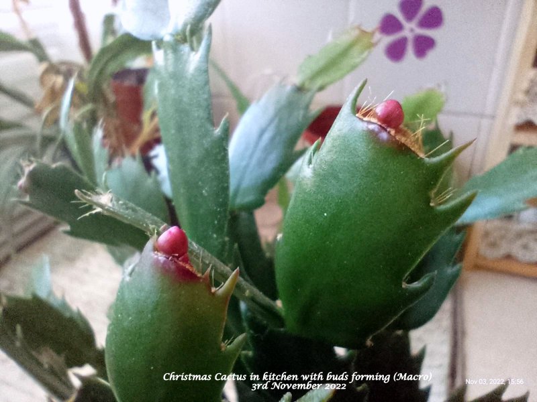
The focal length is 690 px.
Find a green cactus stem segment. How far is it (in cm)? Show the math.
Position in the image: (360, 229)
Opposite edges: (321, 340), (394, 128)
Size in the image = √((394 - 321)² + (340 - 128)²) = 224 px
True size ≈ 3.8 cm
Distance = focal length · true size / size in the image = 690 · 3.8 / 224 = 11.7 cm
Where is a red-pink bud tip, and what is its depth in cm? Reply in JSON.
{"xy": [173, 242], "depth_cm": 10.8}
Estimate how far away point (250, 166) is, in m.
0.170
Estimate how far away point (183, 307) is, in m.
0.109
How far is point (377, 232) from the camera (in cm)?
11.6
